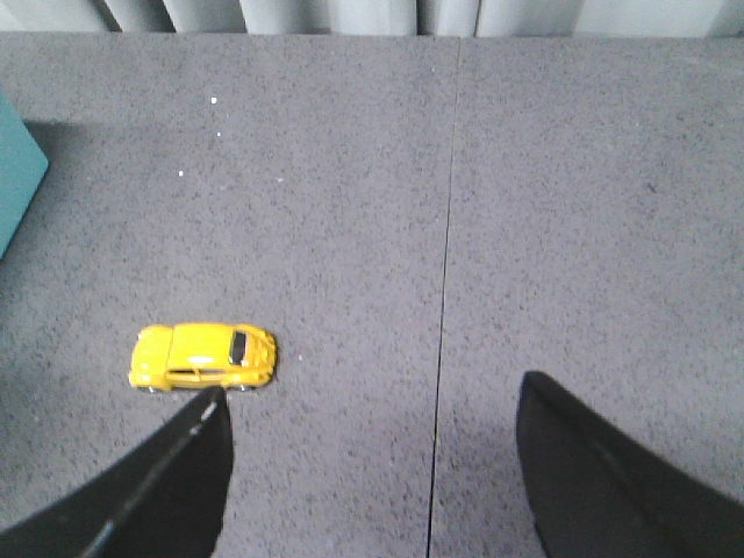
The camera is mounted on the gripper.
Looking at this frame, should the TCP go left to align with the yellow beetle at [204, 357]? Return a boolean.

true

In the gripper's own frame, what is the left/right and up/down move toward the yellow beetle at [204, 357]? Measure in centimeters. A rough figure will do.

left by 12 cm / down by 13 cm

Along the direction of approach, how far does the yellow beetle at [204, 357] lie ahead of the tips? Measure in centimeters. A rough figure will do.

about 26 cm

